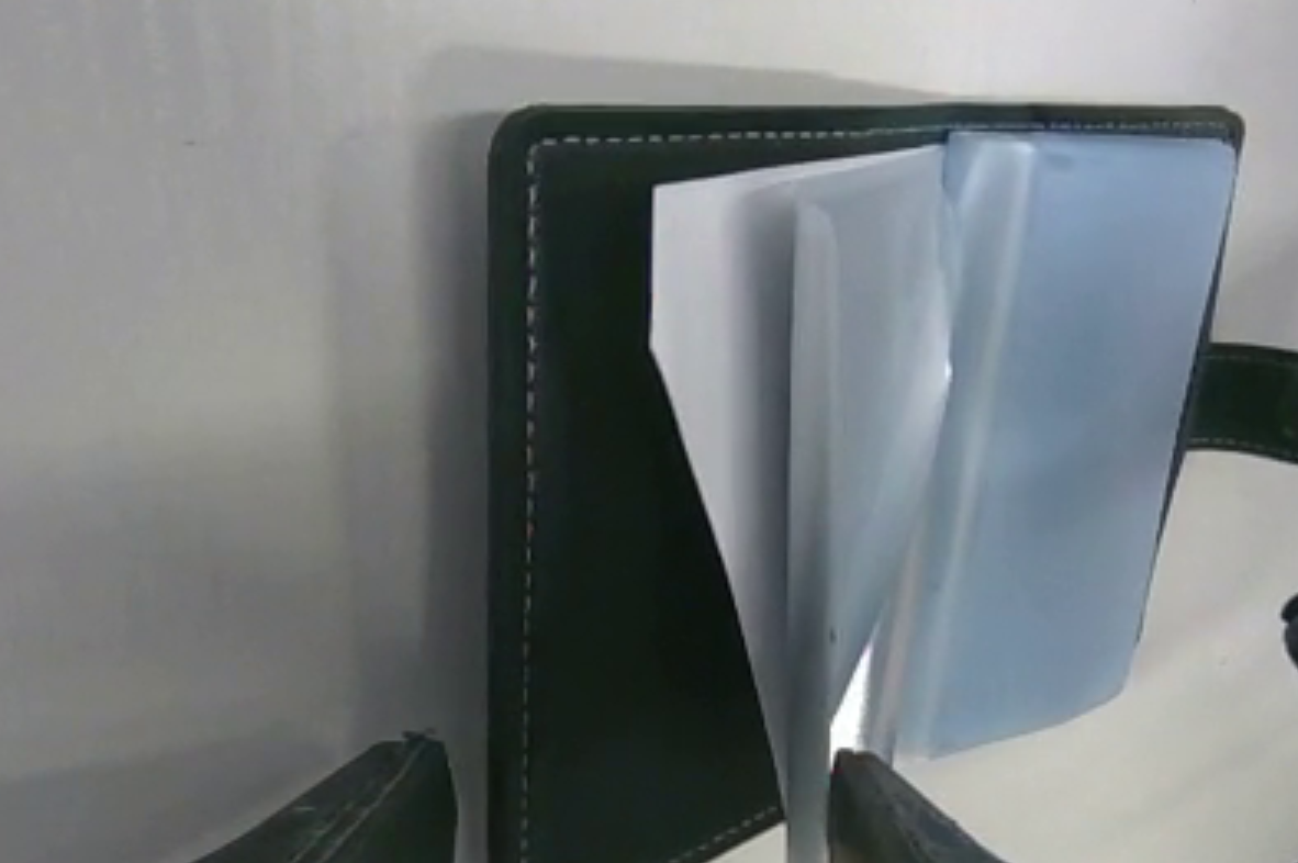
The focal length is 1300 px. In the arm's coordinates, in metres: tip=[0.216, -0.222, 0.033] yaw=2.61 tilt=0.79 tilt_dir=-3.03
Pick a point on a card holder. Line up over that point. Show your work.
Card holder: pixel (634, 772)
Spot straight below the gripper: (577, 722)
Gap right in the image ≈ 0.009 m
Gap up in the image ≈ -0.011 m
Image right, in the arm's axes = (cos(yaw), sin(yaw)) = (cos(2.61), sin(2.61)) = (-0.862, 0.507)
Image up, in the arm's axes = (-sin(yaw), cos(yaw)) = (-0.507, -0.862)
Move = gap right * image right + gap up * image up = 0.009 * (-0.862, 0.507) + (-0.011) * (-0.507, -0.862) = (-0.002, 0.014) m
Goal = tip + move = (0.216, -0.222) + (-0.002, 0.014) = (0.214, -0.208) m
Length of the move = sqrt((-0.002)^2 + 0.014^2) = 0.014 m
Lined up to begin with (within 0.02 m)? 0.014 < 0.02, so yes
